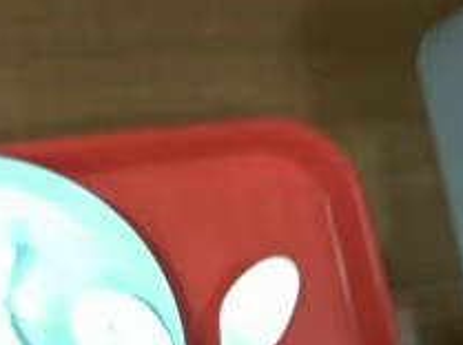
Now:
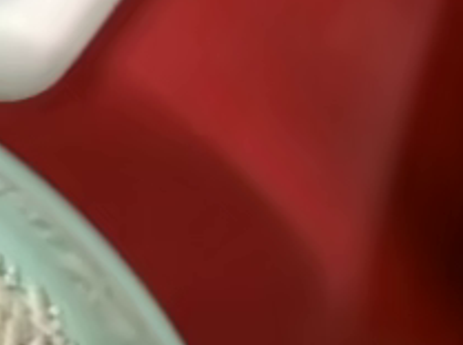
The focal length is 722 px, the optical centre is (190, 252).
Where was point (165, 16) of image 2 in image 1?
out of view
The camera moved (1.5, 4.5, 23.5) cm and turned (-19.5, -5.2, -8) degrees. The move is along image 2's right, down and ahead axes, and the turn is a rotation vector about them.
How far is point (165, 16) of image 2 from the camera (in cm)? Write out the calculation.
In image 1: out of view, so can't triangulate
Estimated depth ~ 10.5 cm
